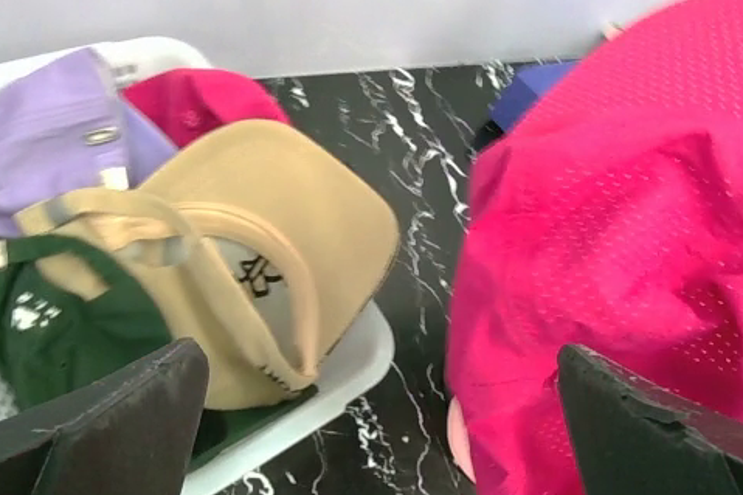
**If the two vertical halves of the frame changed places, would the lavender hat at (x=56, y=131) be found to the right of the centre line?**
Yes

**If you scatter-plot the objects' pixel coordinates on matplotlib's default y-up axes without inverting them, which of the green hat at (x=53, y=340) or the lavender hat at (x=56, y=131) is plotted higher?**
The green hat

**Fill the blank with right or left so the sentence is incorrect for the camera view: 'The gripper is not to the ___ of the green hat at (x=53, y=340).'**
Right

